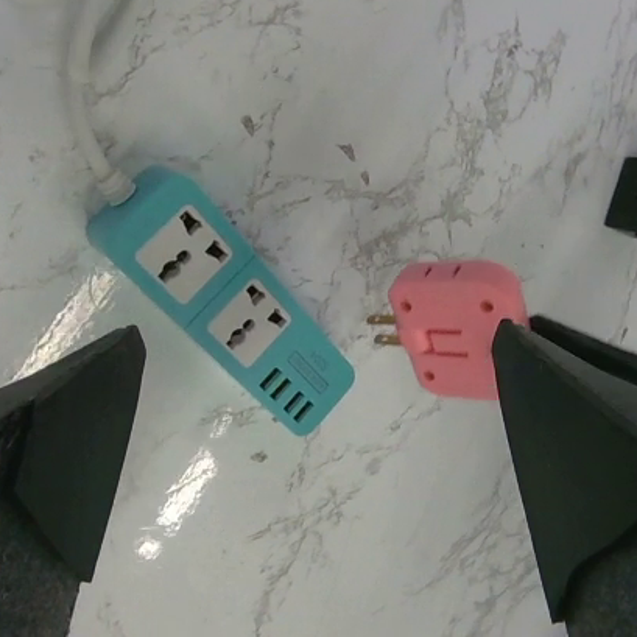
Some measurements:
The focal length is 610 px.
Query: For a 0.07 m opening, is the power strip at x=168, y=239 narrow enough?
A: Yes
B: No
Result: A
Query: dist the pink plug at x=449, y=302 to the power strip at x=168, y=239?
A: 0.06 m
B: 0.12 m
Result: B
